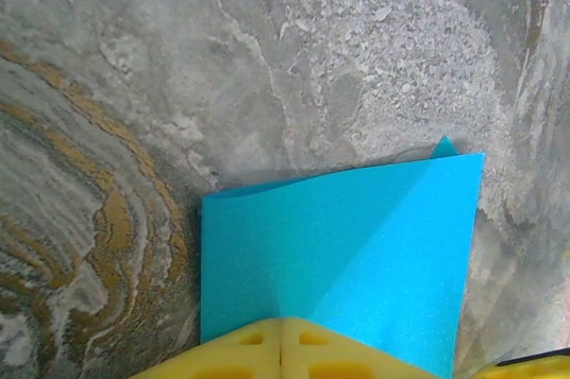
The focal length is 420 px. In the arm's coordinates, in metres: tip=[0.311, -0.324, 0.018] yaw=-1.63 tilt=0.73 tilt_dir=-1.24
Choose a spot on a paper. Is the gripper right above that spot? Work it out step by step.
Paper: pixel (351, 248)
Spot straight below the gripper: (271, 338)
Gap right in the picture ≈ 0.024 m
Gap up in the picture ≈ 0.016 m
Picture right, in the arm's axes = (cos(yaw), sin(yaw)) = (cos(-1.63), sin(-1.63)) = (-0.059, -0.998)
Picture up, in the arm's axes = (-sin(yaw), cos(yaw)) = (0.998, -0.059)
Move = gap right · picture right + gap up · picture up = 0.024 · (-0.059, -0.998) + 0.016 · (0.998, -0.059) = (0.015, -0.025) m
Target = tip + move = (0.311, -0.324) + (0.015, -0.025) = (0.326, -0.349) m
Length of the move = √(0.015² + (-0.025)²) = 0.029 m
Lined up (within 0.02 m)? 0.029 ≥ 0.02, so no
